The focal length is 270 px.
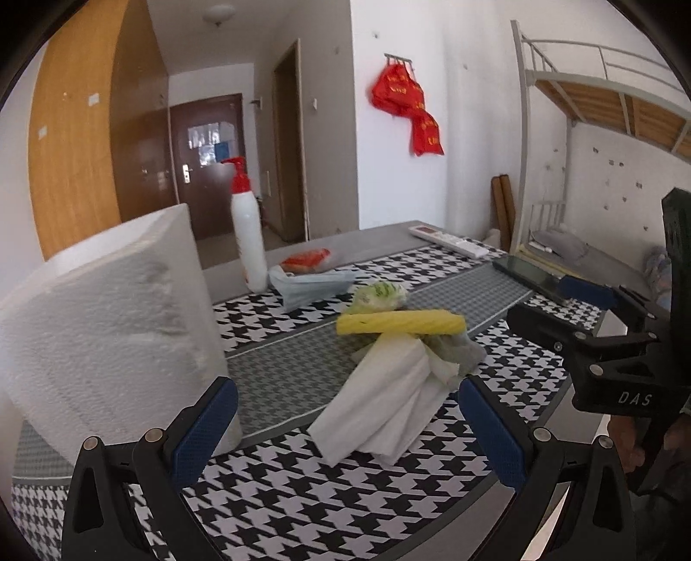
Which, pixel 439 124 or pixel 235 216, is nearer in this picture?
pixel 235 216

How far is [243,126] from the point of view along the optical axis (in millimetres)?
2874

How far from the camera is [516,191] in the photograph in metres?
1.968

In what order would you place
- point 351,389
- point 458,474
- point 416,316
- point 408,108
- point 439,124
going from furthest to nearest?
point 439,124
point 408,108
point 416,316
point 351,389
point 458,474

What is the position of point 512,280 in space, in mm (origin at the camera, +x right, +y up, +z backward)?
(279, 33, -386)

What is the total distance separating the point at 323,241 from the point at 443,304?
318 millimetres

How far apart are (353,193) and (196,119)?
9.601 feet

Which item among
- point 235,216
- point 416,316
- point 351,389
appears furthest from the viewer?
point 235,216

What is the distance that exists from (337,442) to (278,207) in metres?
3.011

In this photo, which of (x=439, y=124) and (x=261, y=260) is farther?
(x=439, y=124)

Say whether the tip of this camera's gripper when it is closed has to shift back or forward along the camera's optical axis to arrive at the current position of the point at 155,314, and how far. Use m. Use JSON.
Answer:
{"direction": "back", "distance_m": 0.030}

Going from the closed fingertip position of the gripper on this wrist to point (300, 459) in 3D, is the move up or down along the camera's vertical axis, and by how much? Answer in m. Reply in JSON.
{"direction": "down", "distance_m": 0.080}

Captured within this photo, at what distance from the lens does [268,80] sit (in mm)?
2093

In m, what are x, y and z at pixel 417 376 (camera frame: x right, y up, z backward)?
(0.057, -0.062, -0.205)

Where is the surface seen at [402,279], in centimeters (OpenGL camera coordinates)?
(8.3, 3.1, -39.6)

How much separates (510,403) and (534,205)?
62.53 inches

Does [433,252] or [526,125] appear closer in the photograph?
[433,252]

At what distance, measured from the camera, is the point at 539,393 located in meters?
0.192

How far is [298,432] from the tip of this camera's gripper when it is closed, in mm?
95

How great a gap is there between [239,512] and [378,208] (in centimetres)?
153.4

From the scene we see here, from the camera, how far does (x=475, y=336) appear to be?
273 mm

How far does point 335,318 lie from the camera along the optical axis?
12.45 inches

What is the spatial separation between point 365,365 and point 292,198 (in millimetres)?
2732

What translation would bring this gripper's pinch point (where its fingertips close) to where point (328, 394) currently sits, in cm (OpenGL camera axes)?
(-1.6, -4.6, -8.9)

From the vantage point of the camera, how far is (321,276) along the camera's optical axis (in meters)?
0.324

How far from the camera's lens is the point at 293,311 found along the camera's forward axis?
33.3cm

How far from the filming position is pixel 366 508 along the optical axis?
0.431 feet
